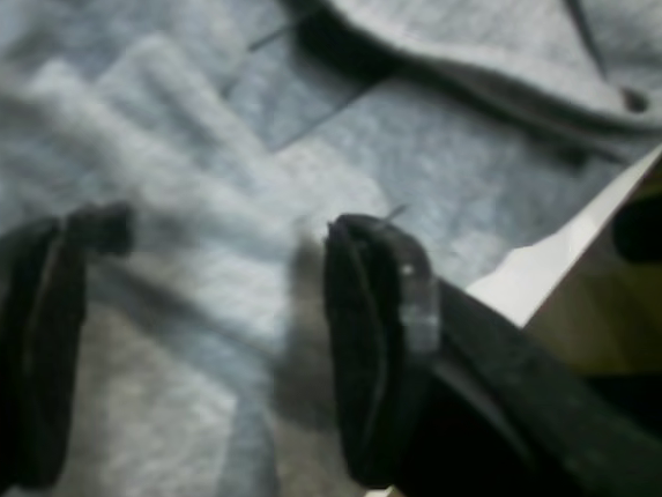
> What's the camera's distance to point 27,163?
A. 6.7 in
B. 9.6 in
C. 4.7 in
C.
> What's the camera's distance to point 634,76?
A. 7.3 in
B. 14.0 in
A.
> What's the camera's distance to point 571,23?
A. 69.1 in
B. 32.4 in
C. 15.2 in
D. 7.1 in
D.
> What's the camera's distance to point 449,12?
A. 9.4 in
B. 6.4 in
B.
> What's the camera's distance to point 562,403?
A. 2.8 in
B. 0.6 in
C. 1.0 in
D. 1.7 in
A.
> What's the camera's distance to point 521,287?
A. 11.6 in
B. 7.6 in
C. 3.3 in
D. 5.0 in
B.
